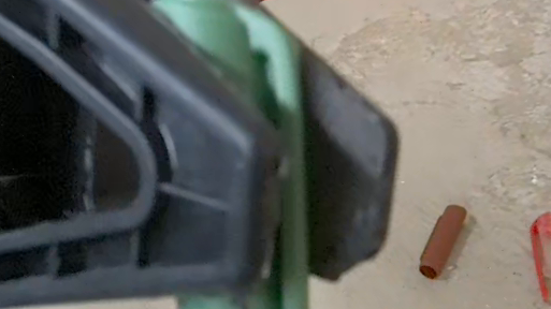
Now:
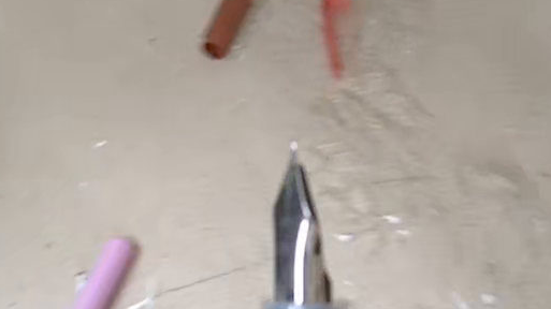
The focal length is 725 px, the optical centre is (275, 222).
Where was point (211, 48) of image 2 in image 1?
[426, 270]
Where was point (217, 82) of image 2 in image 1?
[433, 301]
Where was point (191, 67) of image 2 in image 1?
[410, 285]
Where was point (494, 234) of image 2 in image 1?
out of view
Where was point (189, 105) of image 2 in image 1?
out of view
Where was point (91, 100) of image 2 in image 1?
out of view
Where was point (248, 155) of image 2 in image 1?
out of view
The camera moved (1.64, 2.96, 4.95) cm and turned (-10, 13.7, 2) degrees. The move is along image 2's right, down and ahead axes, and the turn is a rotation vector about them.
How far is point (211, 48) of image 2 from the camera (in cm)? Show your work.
Same point in image 1: (426, 270)
Lens distortion: small, but non-square pixels can throw off triangulation
Depth by eye ≈ 32.8 cm
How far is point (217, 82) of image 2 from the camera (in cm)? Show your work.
Same point in image 1: (433, 301)
Lens distortion: small, but non-square pixels can throw off triangulation
Depth by eye ≈ 32.3 cm
